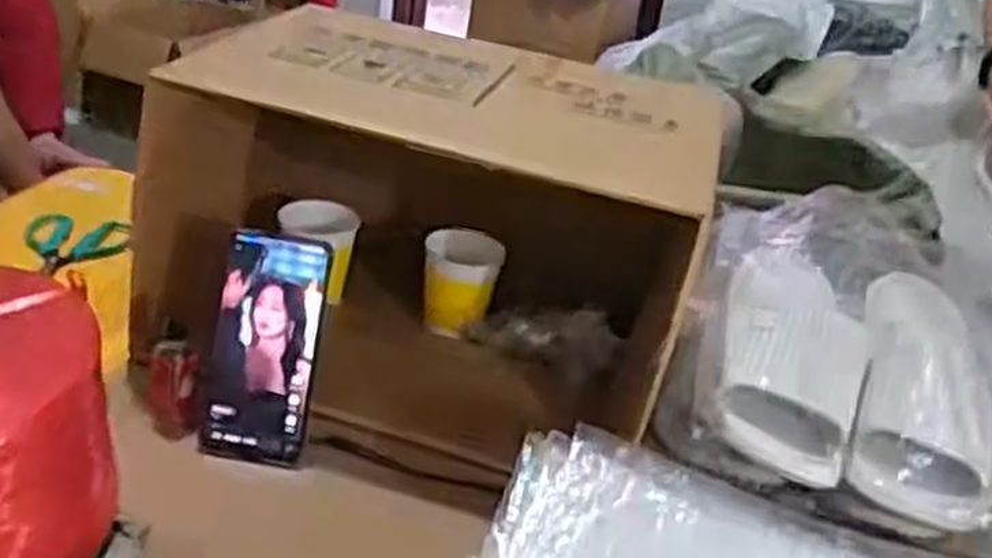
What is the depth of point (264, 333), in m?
0.719
